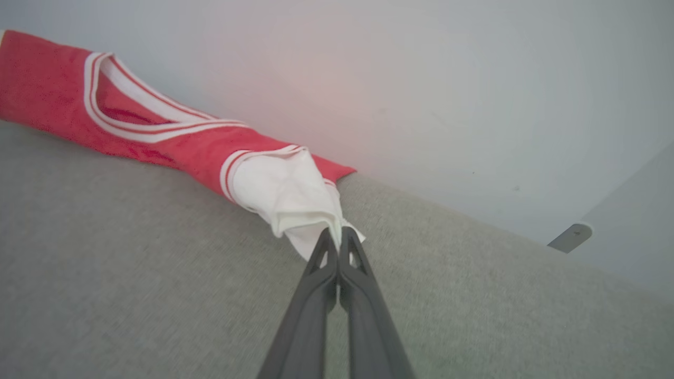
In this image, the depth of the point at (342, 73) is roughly 34.9 centimeters.
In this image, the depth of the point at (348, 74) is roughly 34.8 centimeters.
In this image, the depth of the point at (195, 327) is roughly 16.2 centimeters.
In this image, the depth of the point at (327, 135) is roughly 41.7 centimeters.
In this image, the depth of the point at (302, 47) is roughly 34.1 centimeters.
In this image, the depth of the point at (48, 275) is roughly 16.7 centimeters.
